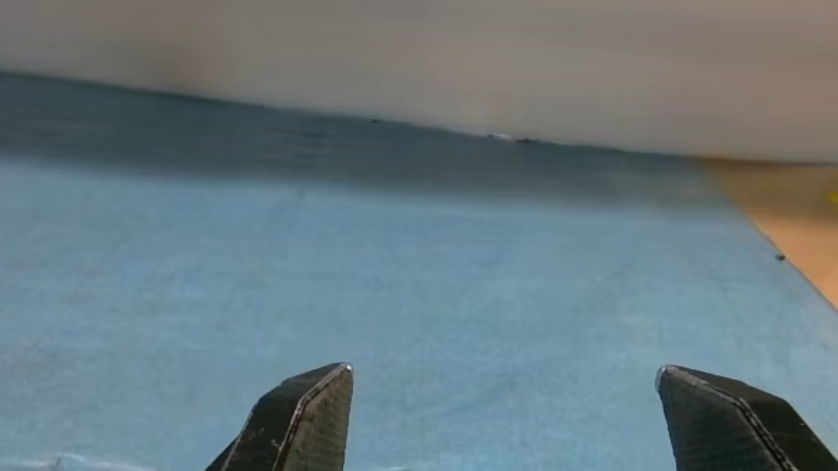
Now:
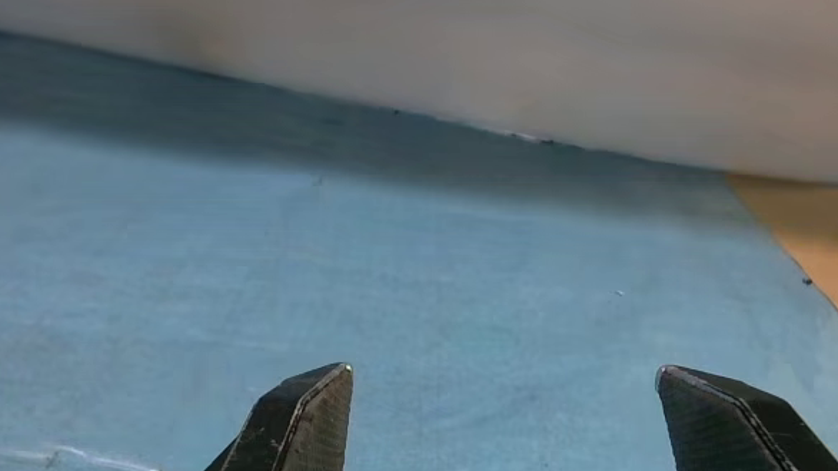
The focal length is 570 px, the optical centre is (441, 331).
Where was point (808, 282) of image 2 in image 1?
[781, 259]
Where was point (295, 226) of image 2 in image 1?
[279, 237]
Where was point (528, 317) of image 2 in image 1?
[507, 308]
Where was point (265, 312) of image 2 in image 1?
[253, 319]
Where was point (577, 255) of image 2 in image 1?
[554, 247]
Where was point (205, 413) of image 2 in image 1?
[198, 415]
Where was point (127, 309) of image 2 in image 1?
[121, 325]
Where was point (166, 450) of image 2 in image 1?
[163, 451]
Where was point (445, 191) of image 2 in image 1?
[425, 194]
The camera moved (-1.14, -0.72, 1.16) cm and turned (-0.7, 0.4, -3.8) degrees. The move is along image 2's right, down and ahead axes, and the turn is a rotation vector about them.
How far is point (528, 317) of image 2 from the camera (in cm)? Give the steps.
In image 1: (507, 308)
Lens distortion: small
Without the rotation = (507, 308) rotated by (0.7, -0.4, 3.8) degrees = (505, 305)
Disparity in x = 505 − 528 = -23 px
Pixels from centre = 505 − 441 = 64 px
Depth = (focal length × move right − pixels from centre × move ahead) / disparity = (570 × (-1.14) − 64 × 1.16) / (-23) = (-649.8 − 74.24) / (-23) = -724.04 / (-23) = 31.5 cm
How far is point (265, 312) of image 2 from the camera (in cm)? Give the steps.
In image 1: (253, 319)
Lens distortion: small
Without the rotation = (253, 319) rotated by (0.7, -0.4, 3.8) degrees = (250, 299)
Disparity in x = 250 − 265 = -15 px
Pixels from centre = 250 − 441 = -191 px
Depth = (focal length × move right − pixels from centre × move ahead) / disparity = (570 × (-1.14) − (-191) × 1.16) / (-15) = (-649.8 − (-221.56)) / (-15) = -428.24 / (-15) = 28.5 cm
